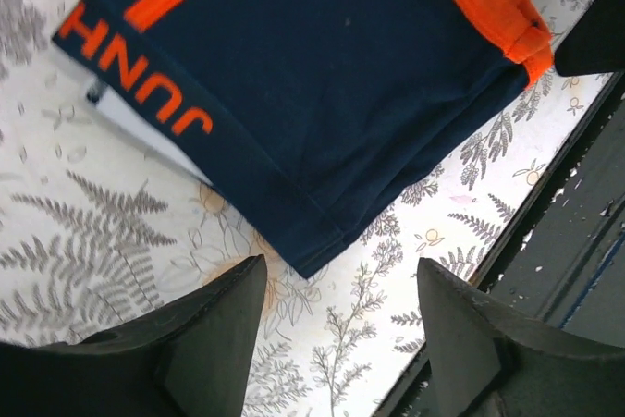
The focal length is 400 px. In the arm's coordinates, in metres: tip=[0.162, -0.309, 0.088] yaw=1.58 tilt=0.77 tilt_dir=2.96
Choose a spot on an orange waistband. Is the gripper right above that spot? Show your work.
Orange waistband: pixel (503, 16)
Spot straight below the gripper: (323, 242)
Offset right in the image ≈ 0.091 m
Offset up in the image ≈ 0.114 m
Image right, in the arm's axes = (cos(yaw), sin(yaw)) = (cos(1.58), sin(1.58)) = (-0.009, 1.000)
Image up, in the arm's axes = (-sin(yaw), cos(yaw)) = (-1.000, -0.009)
Move = offset right × image right + offset up × image up = 0.091 × (-0.009, 1.000) + 0.114 × (-1.000, -0.009) = (-0.115, 0.090) m
Goal = tip + move = (0.162, -0.309) + (-0.115, 0.090) = (0.047, -0.219) m
Distance to move = √((-0.115)² + 0.090²) = 0.146 m
Lined up (within 0.02 m)? 0.146 ≥ 0.02, so no
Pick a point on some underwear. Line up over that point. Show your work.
Underwear: pixel (318, 91)
Spot straight below the gripper: (323, 242)
Offset right in the image ≈ -0.001 m
Offset up in the image ≈ 0.074 m
Image right, in the arm's axes = (cos(yaw), sin(yaw)) = (cos(1.58), sin(1.58)) = (-0.009, 1.000)
Image up, in the arm's axes = (-sin(yaw), cos(yaw)) = (-1.000, -0.009)
Move = offset right × image right + offset up × image up = -0.001 × (-0.009, 1.000) + 0.074 × (-1.000, -0.009) = (-0.074, -0.002) m
Goal = tip + move = (0.162, -0.309) + (-0.074, -0.002) = (0.088, -0.311) m
Distance to move = √((-0.074)² + (-0.002)²) = 0.074 m
Lined up before moving (within 0.02 m)? 0.074 ≥ 0.02, so no
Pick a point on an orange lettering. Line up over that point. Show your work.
Orange lettering: pixel (94, 34)
Spot straight below the gripper: (323, 242)
Offset right in the image ≈ -0.100 m
Offset up in the image ≈ 0.095 m
Image right, in the arm's axes = (cos(yaw), sin(yaw)) = (cos(1.58), sin(1.58)) = (-0.009, 1.000)
Image up, in the arm's axes = (-sin(yaw), cos(yaw)) = (-1.000, -0.009)
Move = offset right × image right + offset up × image up = -0.100 × (-0.009, 1.000) + 0.095 × (-1.000, -0.009) = (-0.094, -0.101) m
Goal = tip + move = (0.162, -0.309) + (-0.094, -0.101) = (0.068, -0.410) m
Distance to move = √((-0.094)² + (-0.101)²) = 0.138 m
Lined up before moving (within 0.02 m)? 0.138 ≥ 0.02, so no
